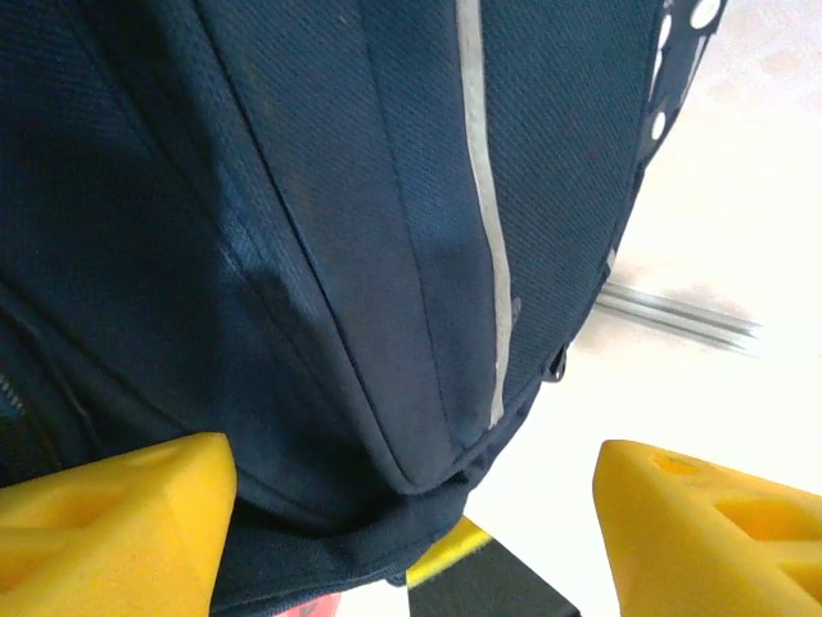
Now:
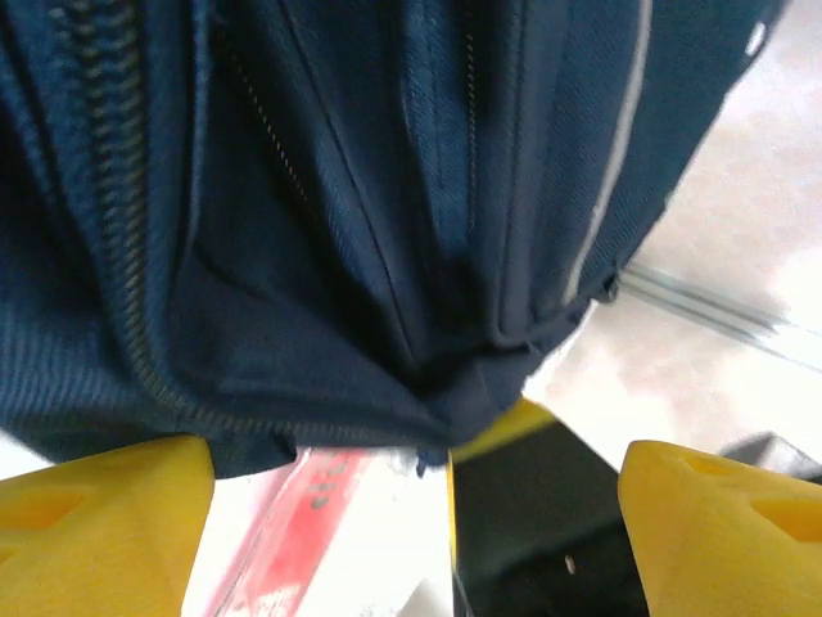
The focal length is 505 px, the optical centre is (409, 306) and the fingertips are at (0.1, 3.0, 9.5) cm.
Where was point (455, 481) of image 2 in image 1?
[410, 603]
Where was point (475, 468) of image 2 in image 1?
[425, 591]
